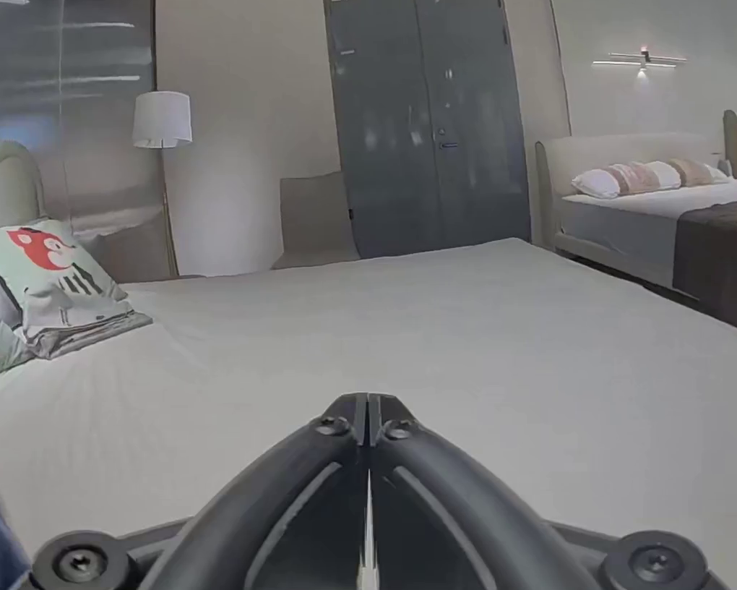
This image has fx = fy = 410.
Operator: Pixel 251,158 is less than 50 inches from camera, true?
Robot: No
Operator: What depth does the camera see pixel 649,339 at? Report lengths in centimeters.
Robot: 57.6
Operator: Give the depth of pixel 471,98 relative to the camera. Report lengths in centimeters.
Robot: 278.3
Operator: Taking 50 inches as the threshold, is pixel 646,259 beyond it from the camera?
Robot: Yes
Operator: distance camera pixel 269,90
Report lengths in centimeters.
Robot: 269.9
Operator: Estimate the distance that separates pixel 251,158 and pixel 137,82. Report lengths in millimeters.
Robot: 1032
